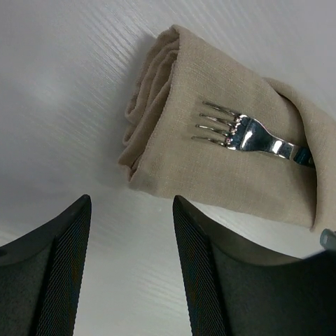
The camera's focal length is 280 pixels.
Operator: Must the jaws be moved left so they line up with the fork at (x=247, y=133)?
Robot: No
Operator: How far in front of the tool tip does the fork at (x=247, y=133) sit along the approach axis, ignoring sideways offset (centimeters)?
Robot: 5.0
